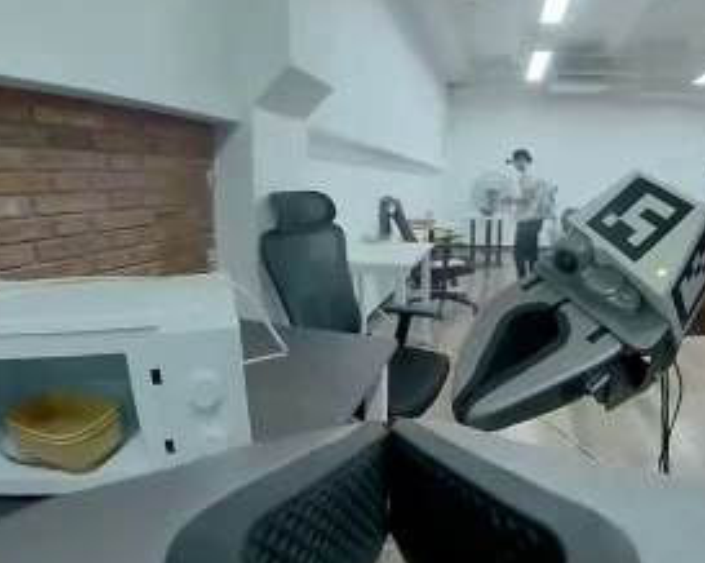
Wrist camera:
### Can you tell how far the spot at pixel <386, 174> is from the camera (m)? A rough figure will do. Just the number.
3.50

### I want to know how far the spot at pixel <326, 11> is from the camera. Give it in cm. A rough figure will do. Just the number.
142

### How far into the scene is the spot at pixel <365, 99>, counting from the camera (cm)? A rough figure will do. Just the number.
258

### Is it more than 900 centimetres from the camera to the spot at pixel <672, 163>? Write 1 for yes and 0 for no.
0

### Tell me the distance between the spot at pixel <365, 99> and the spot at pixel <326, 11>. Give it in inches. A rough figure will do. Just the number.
47

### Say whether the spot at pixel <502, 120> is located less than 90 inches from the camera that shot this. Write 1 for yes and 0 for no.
0

